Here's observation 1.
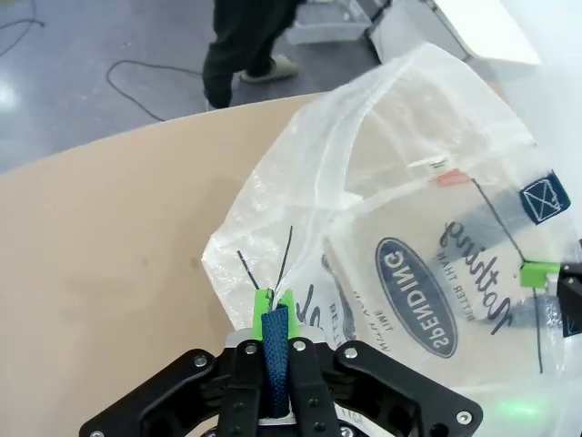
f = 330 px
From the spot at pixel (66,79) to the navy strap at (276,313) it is 179.0 cm.
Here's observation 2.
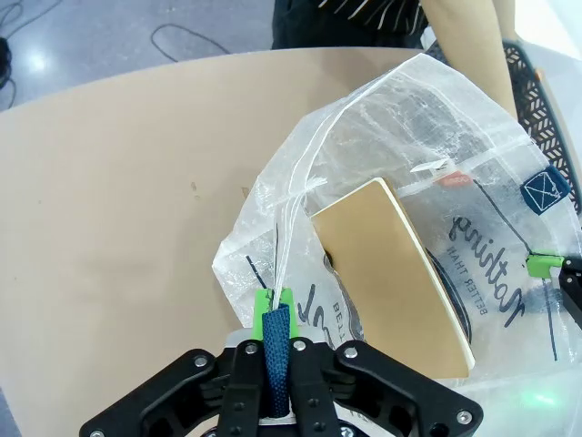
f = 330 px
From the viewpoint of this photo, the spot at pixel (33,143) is 30.8 cm away.
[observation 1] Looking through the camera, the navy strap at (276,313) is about 12.3 cm away.
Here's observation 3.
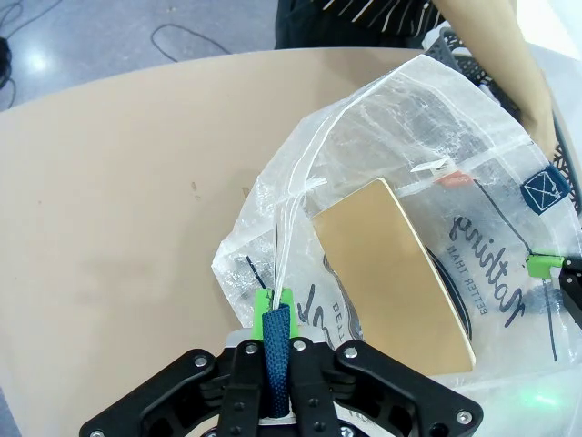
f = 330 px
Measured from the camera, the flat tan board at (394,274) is 22.2 cm away.
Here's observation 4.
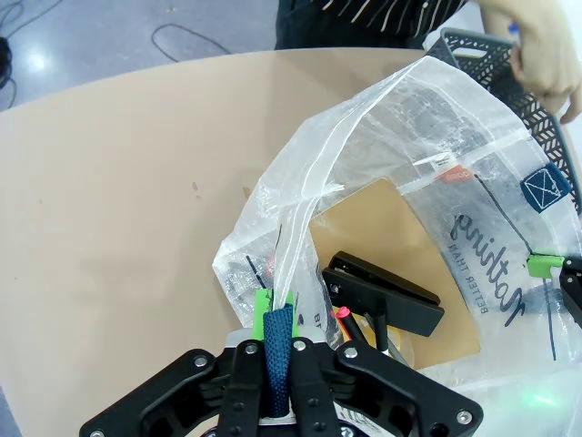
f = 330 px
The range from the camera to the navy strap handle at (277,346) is 11.2 cm.
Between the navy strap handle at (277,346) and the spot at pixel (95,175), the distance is 33.2 cm.
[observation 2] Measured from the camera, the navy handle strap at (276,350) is 11.2 cm away.
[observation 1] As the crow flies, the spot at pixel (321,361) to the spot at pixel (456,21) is 103.6 cm.
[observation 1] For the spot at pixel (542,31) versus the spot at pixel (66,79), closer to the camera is the spot at pixel (542,31).
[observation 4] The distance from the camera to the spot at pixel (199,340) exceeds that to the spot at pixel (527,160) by 18.9 cm.
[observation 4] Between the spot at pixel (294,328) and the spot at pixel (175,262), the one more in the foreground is the spot at pixel (294,328).
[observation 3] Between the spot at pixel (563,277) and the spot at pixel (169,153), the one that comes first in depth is the spot at pixel (563,277).
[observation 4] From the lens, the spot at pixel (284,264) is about 12.9 cm away.
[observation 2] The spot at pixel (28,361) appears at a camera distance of 27.2 cm.
